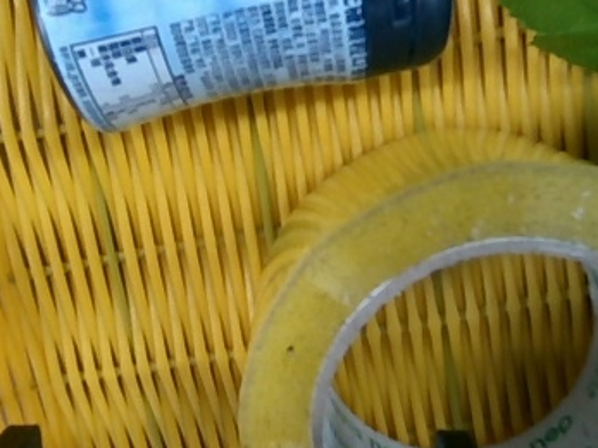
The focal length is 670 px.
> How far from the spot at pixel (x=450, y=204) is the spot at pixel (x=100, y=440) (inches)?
Roughly 5.3 inches.
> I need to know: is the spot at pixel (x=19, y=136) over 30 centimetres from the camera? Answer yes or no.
No
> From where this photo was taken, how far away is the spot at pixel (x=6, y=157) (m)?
It's roughly 0.183 metres from the lens.
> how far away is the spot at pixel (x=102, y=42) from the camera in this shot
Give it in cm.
It's roughly 12.6 centimetres from the lens.
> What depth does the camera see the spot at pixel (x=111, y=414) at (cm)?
That's 19.9 centimetres.
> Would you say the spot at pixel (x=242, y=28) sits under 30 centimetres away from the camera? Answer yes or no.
Yes
